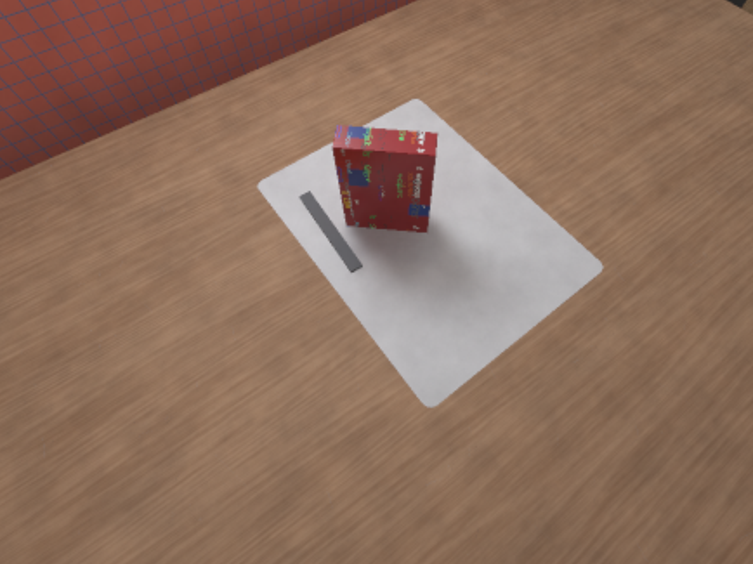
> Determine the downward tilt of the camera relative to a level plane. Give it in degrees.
64 deg
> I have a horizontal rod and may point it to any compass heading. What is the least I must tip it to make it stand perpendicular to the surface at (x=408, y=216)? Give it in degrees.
0 deg
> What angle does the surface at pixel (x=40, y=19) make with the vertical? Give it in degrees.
0 deg
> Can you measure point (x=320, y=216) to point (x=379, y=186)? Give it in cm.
13.5 cm
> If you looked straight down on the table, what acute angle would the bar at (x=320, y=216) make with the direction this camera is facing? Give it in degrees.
28 deg
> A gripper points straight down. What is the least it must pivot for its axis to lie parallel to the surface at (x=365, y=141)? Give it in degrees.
88 deg
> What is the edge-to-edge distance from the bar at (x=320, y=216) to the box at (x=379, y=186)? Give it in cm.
1.5 cm
